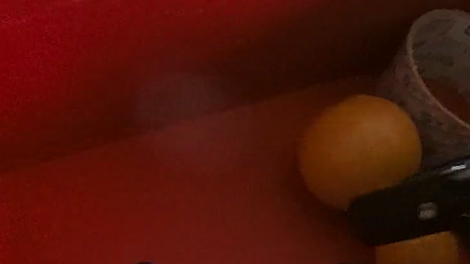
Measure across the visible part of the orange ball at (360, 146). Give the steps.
Physical size ≈ 5.5 cm
Edge pixels: (301, 175), (412, 121)
Size in the image = √((412 − 301)² + (175 − 121)²) = 123 px
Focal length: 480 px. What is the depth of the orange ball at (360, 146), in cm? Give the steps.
Depth = focal length × physical size ÷ size in the image = 480 × 5.5 ÷ 123 = 21.5 cm
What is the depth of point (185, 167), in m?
0.248
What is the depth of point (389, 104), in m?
0.205
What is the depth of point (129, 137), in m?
0.251
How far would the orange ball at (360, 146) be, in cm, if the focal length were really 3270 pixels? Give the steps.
Depth = focal length × physical size ÷ size in the image = 3270 × 5.5 ÷ 123 = 146.2 cm
